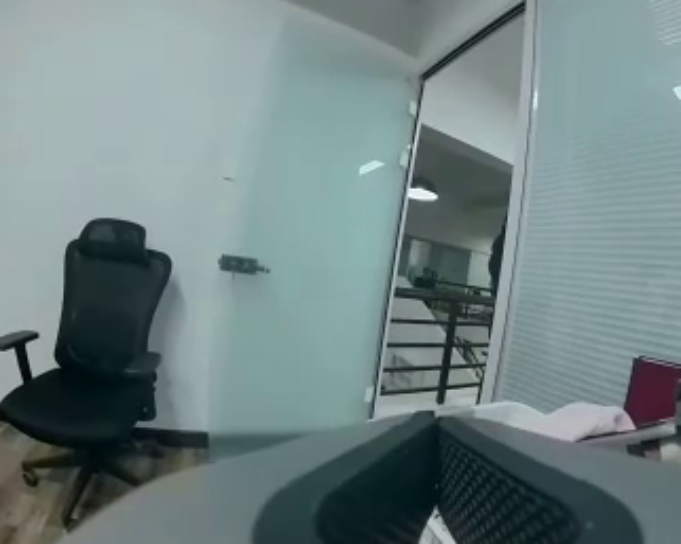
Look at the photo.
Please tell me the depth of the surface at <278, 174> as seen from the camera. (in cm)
167.4 cm
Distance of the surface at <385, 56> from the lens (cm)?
176.6 cm
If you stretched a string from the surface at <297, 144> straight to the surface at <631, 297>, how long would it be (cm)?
164.0 cm
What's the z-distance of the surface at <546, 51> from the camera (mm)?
875 mm
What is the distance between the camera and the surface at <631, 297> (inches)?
22.3 in
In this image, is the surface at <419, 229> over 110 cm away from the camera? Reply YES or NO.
YES
